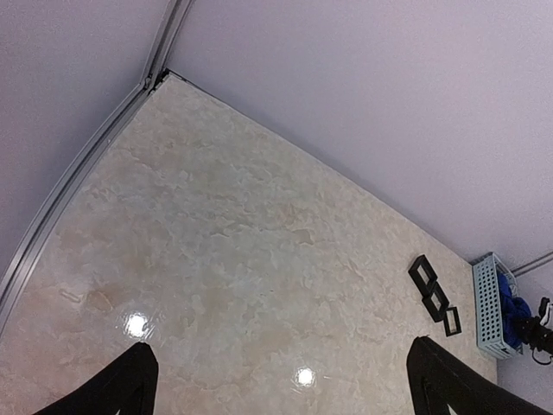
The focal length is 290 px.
[INFO] front-most of the spot at (68, 240), the spot at (295, 66): the spot at (68, 240)
[INFO] Euclidean distance the spot at (434, 181) to the spot at (384, 322): 33.0 cm
[INFO] the spot at (434, 181) z-depth: 61.6 cm
[INFO] the spot at (295, 66) ↔ the spot at (371, 375) distance: 53.9 cm
[INFO] the spot at (371, 375) depth (from camera): 42.8 cm
